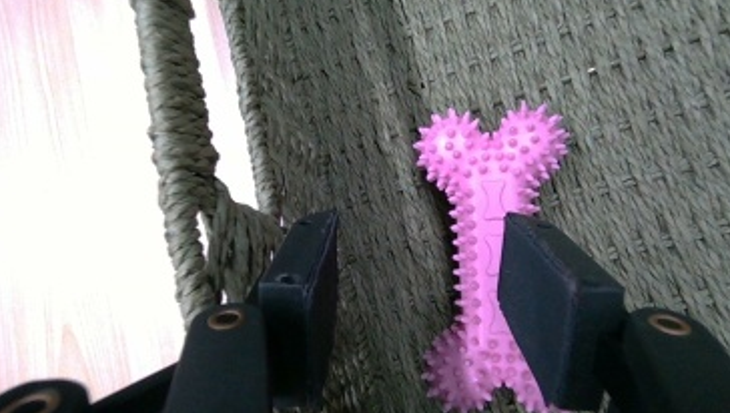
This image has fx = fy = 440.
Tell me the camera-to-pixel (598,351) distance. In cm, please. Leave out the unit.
6.9
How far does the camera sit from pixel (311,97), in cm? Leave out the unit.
21.9
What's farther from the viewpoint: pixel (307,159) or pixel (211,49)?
pixel (211,49)
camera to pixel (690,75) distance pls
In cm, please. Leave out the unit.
17.6
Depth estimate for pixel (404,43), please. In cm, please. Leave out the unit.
21.0
